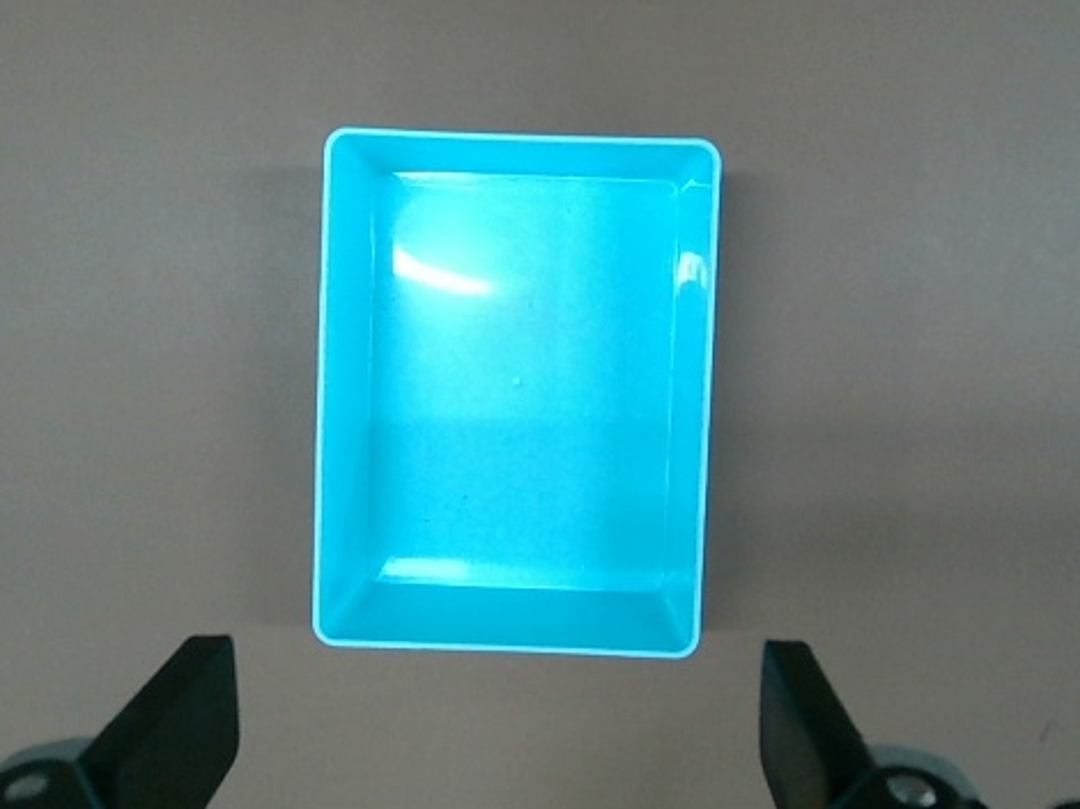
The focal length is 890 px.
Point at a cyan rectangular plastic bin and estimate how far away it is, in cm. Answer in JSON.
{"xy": [513, 361], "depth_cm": 64.7}
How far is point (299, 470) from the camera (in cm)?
64.9
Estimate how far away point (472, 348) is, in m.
0.646
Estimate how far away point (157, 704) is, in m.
0.126
